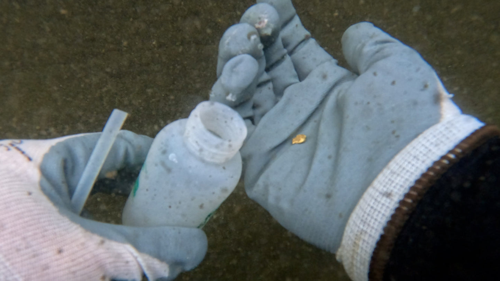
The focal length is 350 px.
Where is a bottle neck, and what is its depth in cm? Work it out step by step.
Position in the image: (214, 131)
Edges: (189, 114), (239, 149)
Size in the image = sqrt((239 - 189)^2 + (149 - 114)^2) = 61 px
True size ≈ 3.2 cm
Distance = focal length * true size / size in the image = 350 * 3.2 / 61 = 18.4 cm
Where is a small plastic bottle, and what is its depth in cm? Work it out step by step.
Position in the image: (189, 169)
Edges: (143, 225), (235, 111)
Size in the image = sqrt((235 - 143)^2 + (225 - 111)^2) = 146 px
True size ≈ 8.3 cm
Distance = focal length * true size / size in the image = 350 * 8.3 / 146 = 19.9 cm
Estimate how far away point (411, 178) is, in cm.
16.0
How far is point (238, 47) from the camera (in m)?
0.208
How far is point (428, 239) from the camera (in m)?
0.154
